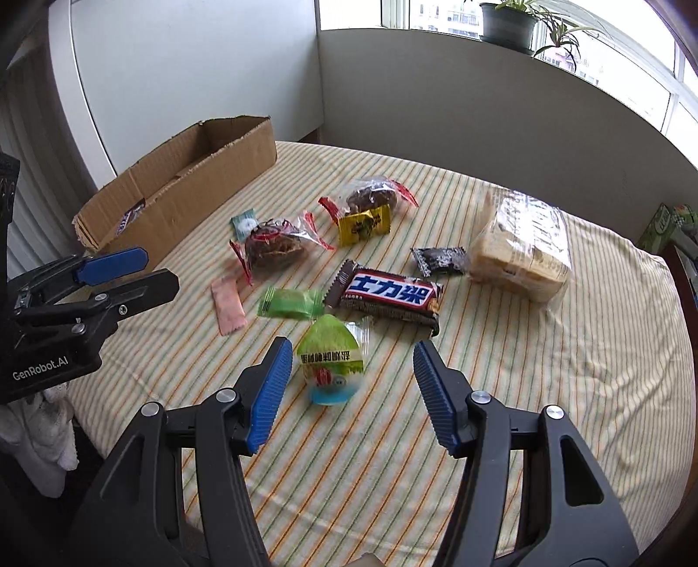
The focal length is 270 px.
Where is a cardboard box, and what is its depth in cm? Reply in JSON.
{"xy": [173, 188], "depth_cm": 20.0}
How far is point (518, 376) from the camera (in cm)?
14.6
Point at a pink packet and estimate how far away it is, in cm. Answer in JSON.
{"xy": [224, 290], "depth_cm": 19.6}
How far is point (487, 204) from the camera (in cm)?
22.3
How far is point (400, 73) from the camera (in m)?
0.54
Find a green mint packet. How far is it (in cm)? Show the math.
Pixel: (287, 304)
Endpoints: (290, 318), (292, 289)
Span in the image = sqrt((292 - 290)^2 + (318 - 289)^2) = 29 px
Actual span: about 2.1 cm
Depth = focal length * actual span / span in the image = 270 * 2.1 / 29 = 19.6 cm
